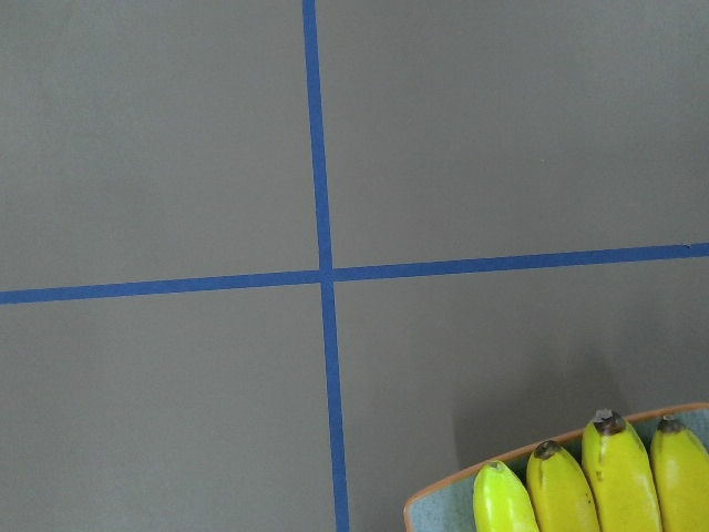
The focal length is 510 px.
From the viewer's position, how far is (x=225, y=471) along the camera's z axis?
39.1 centimetres

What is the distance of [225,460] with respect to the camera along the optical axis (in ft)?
1.283

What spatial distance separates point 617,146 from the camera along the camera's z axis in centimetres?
38.5

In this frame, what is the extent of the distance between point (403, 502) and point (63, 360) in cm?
28.3

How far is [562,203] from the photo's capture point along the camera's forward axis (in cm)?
38.5

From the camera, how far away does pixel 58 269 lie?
40.3 centimetres

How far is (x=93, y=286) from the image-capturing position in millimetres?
400

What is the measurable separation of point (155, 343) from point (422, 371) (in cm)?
20.6

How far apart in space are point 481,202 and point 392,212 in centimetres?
6.7

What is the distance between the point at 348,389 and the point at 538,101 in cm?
26.1

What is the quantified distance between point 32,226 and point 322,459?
29.1cm

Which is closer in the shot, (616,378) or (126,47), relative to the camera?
(616,378)

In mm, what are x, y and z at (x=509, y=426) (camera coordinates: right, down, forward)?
(115, 117, 382)

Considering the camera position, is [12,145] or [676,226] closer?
[676,226]

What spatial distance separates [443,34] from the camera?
394 millimetres

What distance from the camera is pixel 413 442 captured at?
1.261 ft

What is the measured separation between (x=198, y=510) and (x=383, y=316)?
0.669 feet

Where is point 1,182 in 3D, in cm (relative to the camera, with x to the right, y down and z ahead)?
(-28.1, -6.8, 40.8)

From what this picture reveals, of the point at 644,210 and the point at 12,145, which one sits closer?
the point at 644,210

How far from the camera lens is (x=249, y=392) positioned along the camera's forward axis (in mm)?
392

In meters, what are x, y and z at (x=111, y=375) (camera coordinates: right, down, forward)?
(-0.188, 0.083, 0.398)
